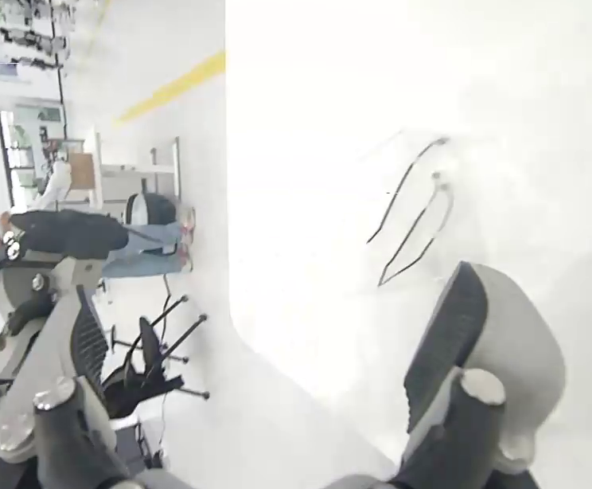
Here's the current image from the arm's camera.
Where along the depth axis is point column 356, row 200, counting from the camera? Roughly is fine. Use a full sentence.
From where the picture was taken, point column 356, row 200 is about 0.31m away.
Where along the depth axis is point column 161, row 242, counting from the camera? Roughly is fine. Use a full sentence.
From where the picture was taken, point column 161, row 242 is about 2.52m away.
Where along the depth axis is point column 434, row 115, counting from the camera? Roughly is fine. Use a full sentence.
From where the picture was taken, point column 434, row 115 is about 0.25m away.
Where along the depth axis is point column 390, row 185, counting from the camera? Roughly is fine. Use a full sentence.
From where the picture was taken, point column 390, row 185 is about 0.28m away.
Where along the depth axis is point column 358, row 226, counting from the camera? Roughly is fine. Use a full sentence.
From where the picture was taken, point column 358, row 226 is about 0.31m away.
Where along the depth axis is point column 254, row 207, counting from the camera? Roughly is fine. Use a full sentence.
From where the picture was taken, point column 254, row 207 is about 0.46m away.
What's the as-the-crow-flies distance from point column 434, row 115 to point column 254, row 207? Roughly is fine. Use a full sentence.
The actual distance between point column 434, row 115 and point column 254, row 207 is close to 0.26m.
